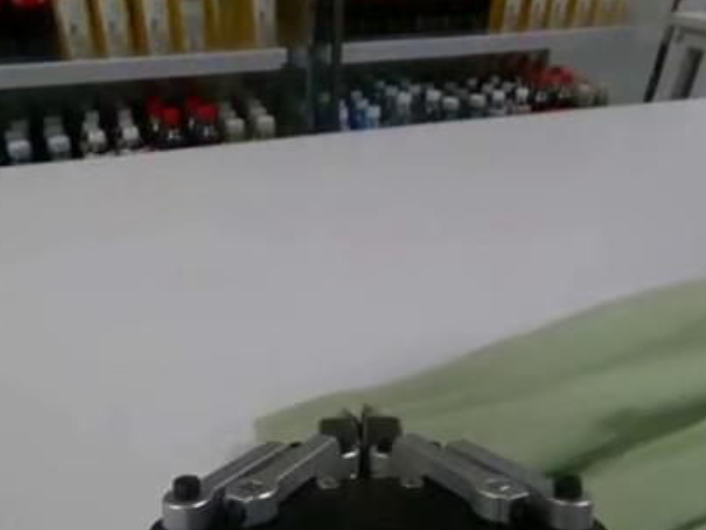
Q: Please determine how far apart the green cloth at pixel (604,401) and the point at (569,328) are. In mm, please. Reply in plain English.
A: About 58 millimeters.
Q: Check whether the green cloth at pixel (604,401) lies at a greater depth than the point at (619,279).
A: no
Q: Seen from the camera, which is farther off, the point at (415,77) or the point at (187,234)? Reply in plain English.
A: The point at (415,77) lies farther out.
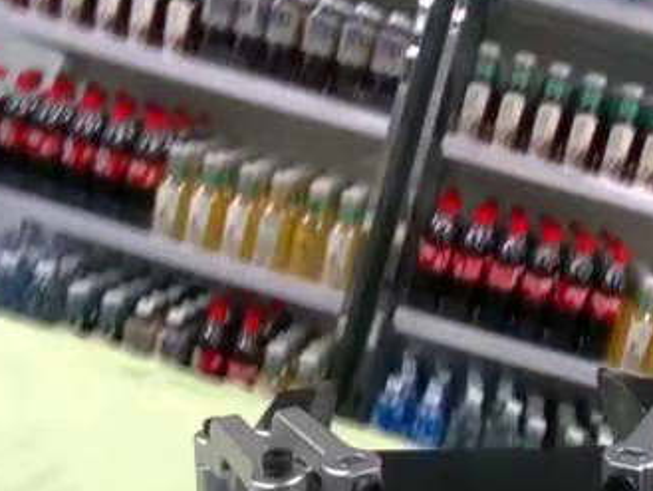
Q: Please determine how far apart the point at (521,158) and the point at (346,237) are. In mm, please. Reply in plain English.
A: About 326 millimeters.
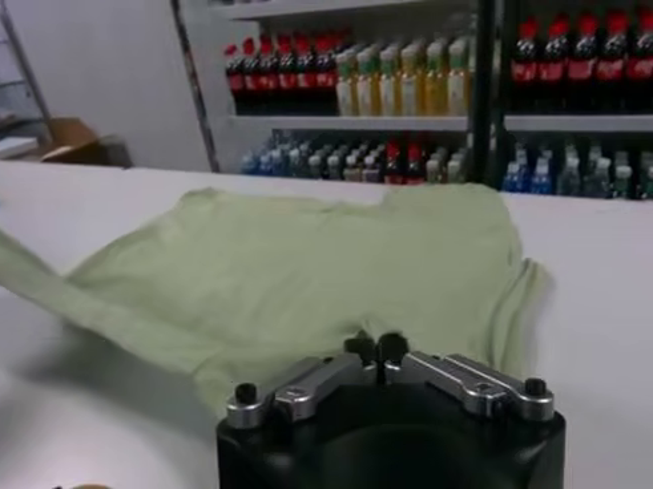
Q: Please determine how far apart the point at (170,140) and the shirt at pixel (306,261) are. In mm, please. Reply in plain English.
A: About 2378 millimeters.
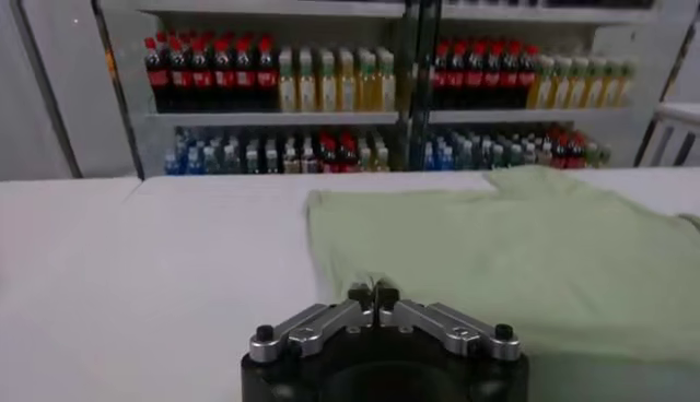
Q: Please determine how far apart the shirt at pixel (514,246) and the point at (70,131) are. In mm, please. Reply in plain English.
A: About 2138 millimeters.
